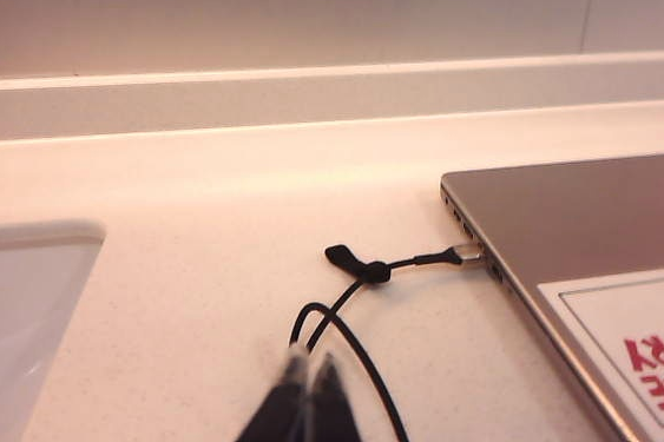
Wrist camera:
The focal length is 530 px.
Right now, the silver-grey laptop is 0.251 m from the gripper tips.
